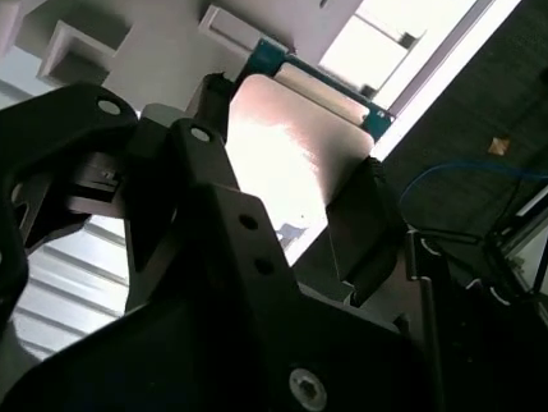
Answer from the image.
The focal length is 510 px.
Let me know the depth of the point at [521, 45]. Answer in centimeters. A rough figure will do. 113 cm.
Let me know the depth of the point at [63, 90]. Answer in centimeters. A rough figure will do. 10 cm.
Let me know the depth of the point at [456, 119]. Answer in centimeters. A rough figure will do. 124 cm.
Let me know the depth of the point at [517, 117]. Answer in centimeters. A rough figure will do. 123 cm.
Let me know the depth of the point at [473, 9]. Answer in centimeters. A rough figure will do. 30 cm.
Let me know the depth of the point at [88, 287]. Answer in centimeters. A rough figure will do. 42 cm.
